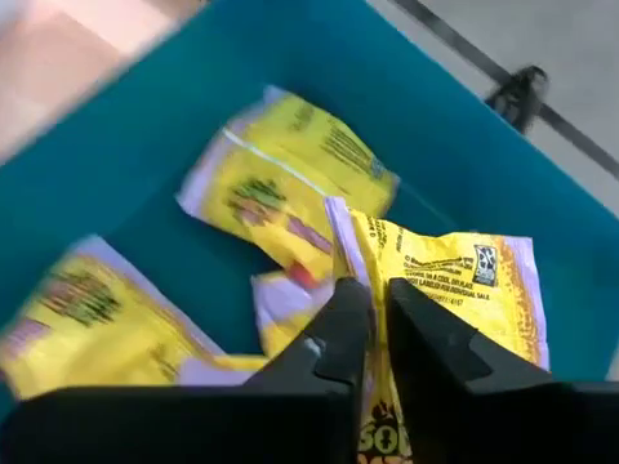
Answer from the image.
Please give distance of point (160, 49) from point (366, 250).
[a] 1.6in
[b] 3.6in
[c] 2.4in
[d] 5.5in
b
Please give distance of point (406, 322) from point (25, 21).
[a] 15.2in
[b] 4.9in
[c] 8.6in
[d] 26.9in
c
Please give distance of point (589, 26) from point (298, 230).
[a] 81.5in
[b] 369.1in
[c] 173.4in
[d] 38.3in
a
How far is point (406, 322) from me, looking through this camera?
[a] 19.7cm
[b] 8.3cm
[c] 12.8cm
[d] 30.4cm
b
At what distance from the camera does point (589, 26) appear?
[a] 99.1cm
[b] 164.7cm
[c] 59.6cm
b
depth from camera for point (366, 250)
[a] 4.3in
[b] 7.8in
a
